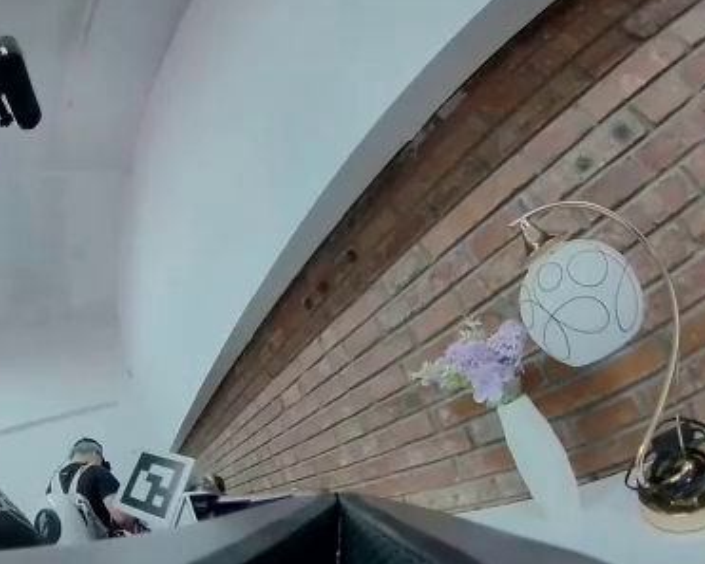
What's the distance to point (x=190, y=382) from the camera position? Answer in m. 1.069 m
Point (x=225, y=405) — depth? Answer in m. 1.181 m
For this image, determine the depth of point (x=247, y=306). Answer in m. 0.733 m
